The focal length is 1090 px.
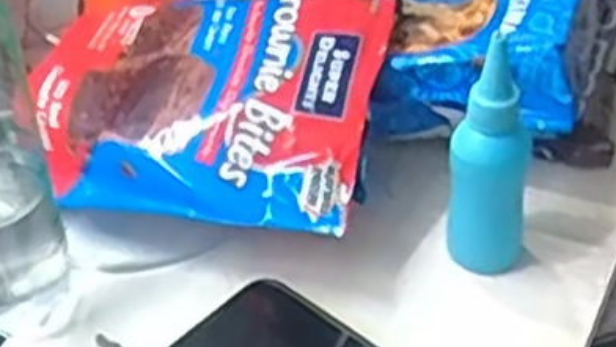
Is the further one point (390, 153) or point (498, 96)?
point (390, 153)

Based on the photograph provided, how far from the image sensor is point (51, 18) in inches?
29.61

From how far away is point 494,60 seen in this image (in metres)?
0.462

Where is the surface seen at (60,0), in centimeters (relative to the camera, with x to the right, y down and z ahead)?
(-17.2, -12.0, 74.7)

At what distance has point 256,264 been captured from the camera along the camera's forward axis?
0.522m

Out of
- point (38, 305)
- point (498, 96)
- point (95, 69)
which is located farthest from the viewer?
point (95, 69)

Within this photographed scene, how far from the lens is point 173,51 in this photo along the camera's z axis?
22.35 inches

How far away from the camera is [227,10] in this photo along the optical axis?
577 millimetres

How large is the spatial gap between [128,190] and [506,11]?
210 mm

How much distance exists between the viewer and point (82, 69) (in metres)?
0.577

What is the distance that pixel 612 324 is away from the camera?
0.562m

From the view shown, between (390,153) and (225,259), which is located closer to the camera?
(225,259)

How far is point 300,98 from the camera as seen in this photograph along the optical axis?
1.730 feet

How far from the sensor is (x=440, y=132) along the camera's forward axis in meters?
0.563

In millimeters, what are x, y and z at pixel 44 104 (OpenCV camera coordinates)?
(-137, -36, 557)

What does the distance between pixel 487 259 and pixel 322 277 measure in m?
0.078

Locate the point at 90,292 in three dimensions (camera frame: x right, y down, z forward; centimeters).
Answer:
(-10.6, 5.8, 52.2)

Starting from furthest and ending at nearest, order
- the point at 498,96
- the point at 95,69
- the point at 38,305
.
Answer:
the point at 95,69 → the point at 38,305 → the point at 498,96

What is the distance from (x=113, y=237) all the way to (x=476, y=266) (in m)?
0.180

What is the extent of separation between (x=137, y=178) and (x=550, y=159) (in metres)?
0.213

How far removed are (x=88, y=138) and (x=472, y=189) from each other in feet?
0.637
